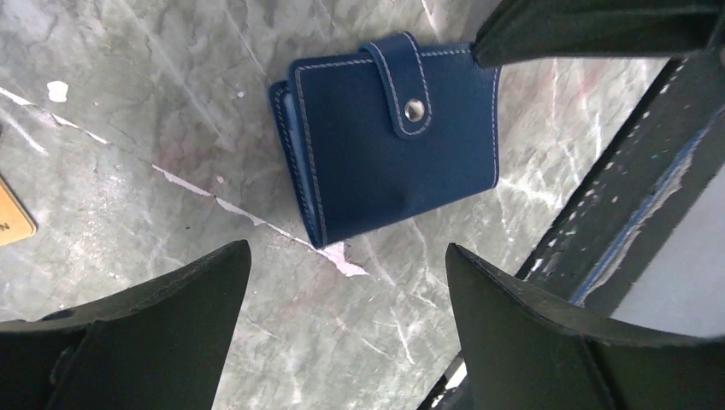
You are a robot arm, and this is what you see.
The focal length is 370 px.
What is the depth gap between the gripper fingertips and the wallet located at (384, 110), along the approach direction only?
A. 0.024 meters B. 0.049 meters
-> B. 0.049 meters
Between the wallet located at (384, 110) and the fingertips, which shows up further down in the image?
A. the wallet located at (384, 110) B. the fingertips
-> B. the fingertips
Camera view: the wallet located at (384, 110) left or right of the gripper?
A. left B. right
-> B. right
